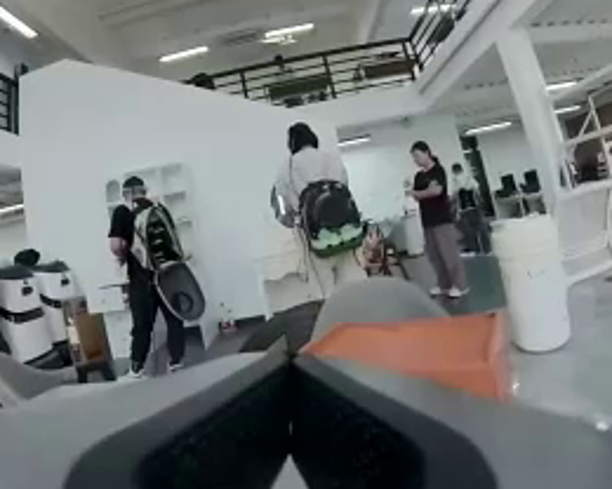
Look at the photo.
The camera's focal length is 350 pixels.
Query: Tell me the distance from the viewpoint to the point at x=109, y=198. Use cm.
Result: Approximately 360.3 centimetres.
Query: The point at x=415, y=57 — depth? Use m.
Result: Approximately 5.085 metres.
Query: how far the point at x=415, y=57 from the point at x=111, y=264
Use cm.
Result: Approximately 530.5 centimetres.
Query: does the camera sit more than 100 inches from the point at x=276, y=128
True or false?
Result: True.
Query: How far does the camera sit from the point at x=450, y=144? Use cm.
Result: Approximately 580.2 centimetres.
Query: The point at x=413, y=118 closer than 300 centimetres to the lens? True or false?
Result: False.
